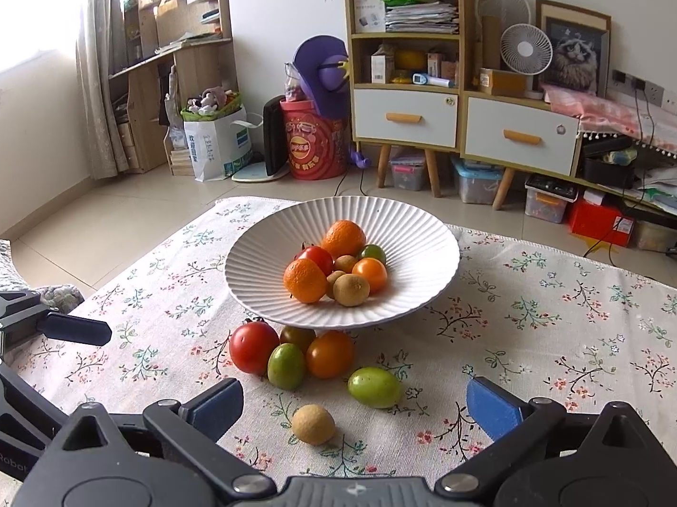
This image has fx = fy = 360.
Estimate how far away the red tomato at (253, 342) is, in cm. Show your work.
Actual size: about 3.9 cm
Edges: (241, 370), (263, 321)
Size in the image = sqrt((263 - 241)^2 + (370 - 321)^2) = 54 px
Depth = focal length * actual size / size in the image = 360 * 3.9 / 54 = 26.0 cm
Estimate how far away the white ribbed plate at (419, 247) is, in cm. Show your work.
Actual size: about 19.7 cm
Edges: (226, 262), (458, 262)
Size in the image = 458 - 226 = 232 px
Depth = focal length * actual size / size in the image = 360 * 19.7 / 232 = 30.6 cm
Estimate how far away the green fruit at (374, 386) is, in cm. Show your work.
Actual size: about 3.4 cm
Edges: (351, 375), (399, 399)
Size in the image = sqrt((399 - 351)^2 + (399 - 375)^2) = 54 px
Depth = focal length * actual size / size in the image = 360 * 3.4 / 54 = 22.7 cm
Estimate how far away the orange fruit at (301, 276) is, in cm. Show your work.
Actual size: about 3.5 cm
Edges: (289, 264), (321, 297)
Size in the image = sqrt((321 - 289)^2 + (297 - 264)^2) = 46 px
Depth = focal length * actual size / size in the image = 360 * 3.5 / 46 = 27.4 cm
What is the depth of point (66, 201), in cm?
159.4
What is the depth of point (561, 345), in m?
0.26
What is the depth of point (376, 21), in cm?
86.7
